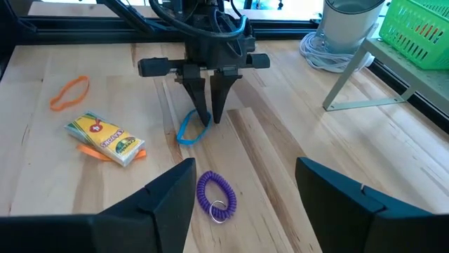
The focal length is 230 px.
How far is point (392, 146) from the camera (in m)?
0.385
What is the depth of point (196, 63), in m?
0.297
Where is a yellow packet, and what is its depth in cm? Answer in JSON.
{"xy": [99, 133], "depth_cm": 28.2}
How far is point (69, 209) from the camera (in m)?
0.233
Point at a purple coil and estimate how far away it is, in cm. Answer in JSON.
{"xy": [222, 214], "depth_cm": 25.2}
